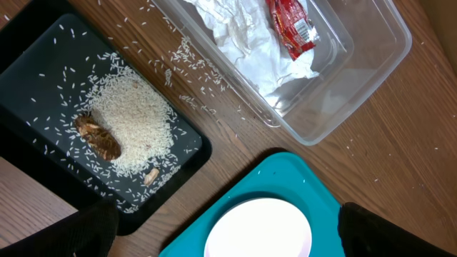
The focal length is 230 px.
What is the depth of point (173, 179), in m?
0.347
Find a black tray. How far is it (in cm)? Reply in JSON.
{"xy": [33, 57], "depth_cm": 28.1}
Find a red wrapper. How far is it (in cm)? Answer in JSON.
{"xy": [294, 28], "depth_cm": 31.4}
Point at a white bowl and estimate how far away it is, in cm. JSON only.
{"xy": [262, 229], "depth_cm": 39.3}
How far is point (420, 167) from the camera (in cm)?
44.7
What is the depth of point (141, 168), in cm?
33.4
